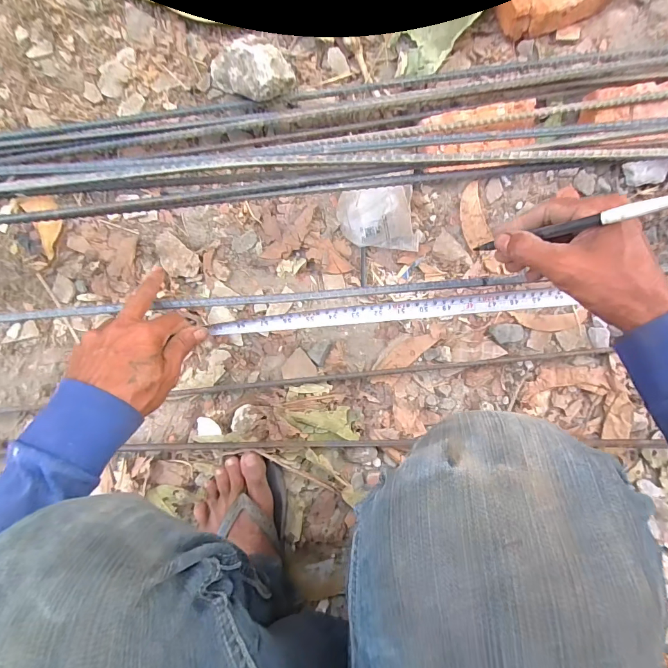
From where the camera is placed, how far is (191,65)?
20.44 inches

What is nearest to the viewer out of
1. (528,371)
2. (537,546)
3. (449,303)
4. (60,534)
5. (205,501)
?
(537,546)

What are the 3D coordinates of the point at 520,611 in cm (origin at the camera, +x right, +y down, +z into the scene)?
(6.5, 9.7, 13.2)

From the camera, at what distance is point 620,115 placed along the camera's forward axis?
0.508 meters

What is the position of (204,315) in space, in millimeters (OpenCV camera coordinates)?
(-189, -28, 548)

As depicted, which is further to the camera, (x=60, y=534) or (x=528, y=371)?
(x=528, y=371)

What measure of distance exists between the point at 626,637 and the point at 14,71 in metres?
0.769

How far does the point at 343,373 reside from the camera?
1.835ft

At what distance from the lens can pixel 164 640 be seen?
0.488ft

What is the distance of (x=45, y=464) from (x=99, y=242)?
0.358 meters

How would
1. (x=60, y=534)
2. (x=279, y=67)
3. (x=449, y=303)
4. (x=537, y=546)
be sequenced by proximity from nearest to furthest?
(x=537, y=546) < (x=60, y=534) < (x=449, y=303) < (x=279, y=67)

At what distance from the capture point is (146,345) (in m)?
0.346

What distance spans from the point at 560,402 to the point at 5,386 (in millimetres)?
808

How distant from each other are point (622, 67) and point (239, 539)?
0.846 m

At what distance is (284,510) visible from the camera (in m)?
0.548

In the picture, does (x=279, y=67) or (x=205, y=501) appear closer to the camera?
(x=279, y=67)

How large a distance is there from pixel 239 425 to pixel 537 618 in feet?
1.532

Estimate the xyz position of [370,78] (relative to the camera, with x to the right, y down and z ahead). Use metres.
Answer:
(0.053, -0.369, 0.541)

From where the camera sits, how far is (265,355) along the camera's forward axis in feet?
1.832

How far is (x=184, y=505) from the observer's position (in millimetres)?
534

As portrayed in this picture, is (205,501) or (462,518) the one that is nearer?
(462,518)

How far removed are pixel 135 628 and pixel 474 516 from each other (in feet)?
0.453

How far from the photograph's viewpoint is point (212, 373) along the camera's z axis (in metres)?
0.548
